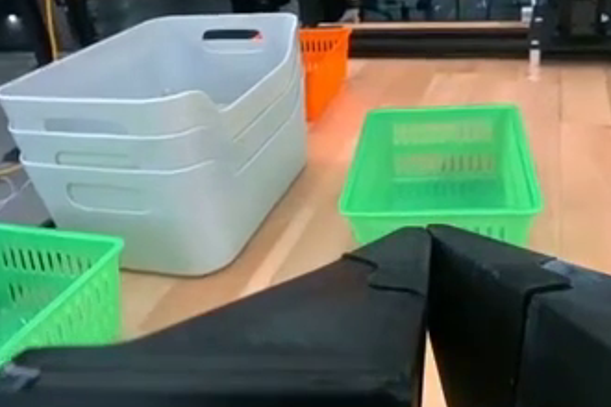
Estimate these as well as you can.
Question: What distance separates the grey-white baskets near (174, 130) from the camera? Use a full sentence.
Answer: The distance from the camera to the grey-white baskets near (174, 130) comes out to 34.1 cm.

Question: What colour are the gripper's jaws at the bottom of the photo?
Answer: The gripper's jaws are black.

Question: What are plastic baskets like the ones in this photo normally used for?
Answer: Storing and carrying items

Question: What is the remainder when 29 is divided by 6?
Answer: The remainder is 5.

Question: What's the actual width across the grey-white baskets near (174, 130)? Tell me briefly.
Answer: Edge to edge, the grey-white baskets near (174, 130) span 20.2 cm.

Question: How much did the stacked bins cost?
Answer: Can't tell from the photo

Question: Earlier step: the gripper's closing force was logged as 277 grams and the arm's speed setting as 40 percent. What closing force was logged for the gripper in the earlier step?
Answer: The logged closing force was 277 grams.

